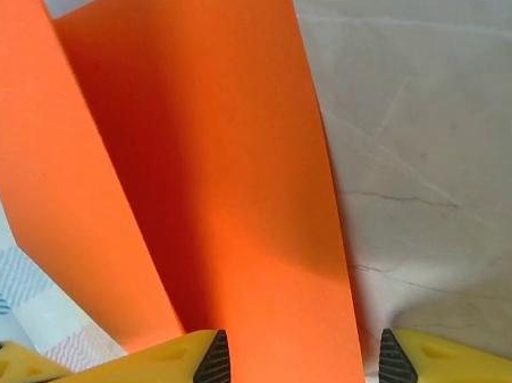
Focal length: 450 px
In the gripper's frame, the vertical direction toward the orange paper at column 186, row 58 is up.
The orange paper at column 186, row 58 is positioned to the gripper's left.
